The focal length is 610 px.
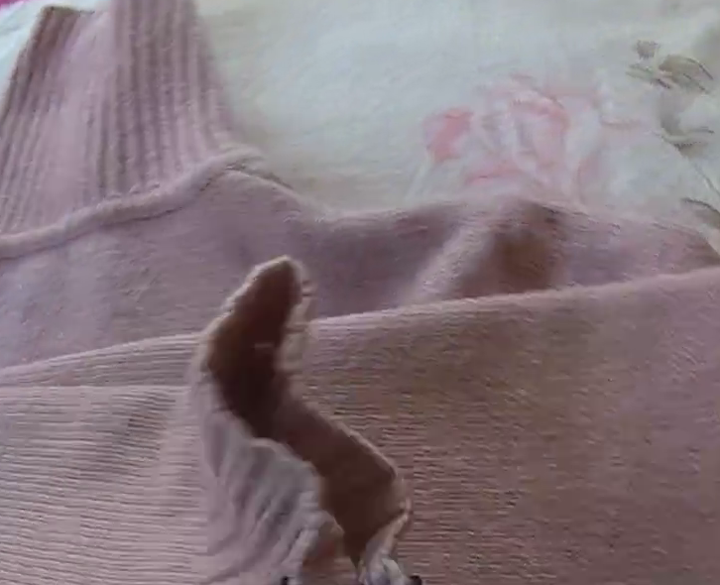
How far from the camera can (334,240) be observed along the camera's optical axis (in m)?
0.19

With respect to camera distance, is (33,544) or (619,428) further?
(33,544)

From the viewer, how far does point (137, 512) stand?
171mm

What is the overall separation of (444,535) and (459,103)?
0.16 m

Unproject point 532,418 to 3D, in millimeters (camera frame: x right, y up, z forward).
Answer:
(48, -33, 160)

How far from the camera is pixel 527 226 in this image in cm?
18.7

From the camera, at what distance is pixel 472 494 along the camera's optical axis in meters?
0.16

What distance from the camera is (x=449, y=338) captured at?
17.3 centimetres

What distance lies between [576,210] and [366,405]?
0.10 m

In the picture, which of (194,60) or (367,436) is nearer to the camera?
(367,436)

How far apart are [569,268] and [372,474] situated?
10.0 cm

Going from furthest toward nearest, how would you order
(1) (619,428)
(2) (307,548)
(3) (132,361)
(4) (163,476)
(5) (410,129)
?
(5) (410,129)
(3) (132,361)
(4) (163,476)
(1) (619,428)
(2) (307,548)

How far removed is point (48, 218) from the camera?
0.23 m

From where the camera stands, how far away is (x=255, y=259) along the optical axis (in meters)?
0.20

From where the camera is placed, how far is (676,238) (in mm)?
172

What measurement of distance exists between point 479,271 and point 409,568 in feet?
0.29

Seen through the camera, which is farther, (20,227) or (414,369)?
(20,227)

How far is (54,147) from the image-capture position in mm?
248

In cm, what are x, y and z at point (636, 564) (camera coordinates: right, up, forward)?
(7.5, -6.9, 13.9)

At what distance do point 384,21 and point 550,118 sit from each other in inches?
3.73

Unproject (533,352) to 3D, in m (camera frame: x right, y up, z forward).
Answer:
(0.048, -0.016, 0.166)

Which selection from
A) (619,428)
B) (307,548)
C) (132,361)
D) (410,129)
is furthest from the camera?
(410,129)

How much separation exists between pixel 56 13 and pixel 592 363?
30.4 cm
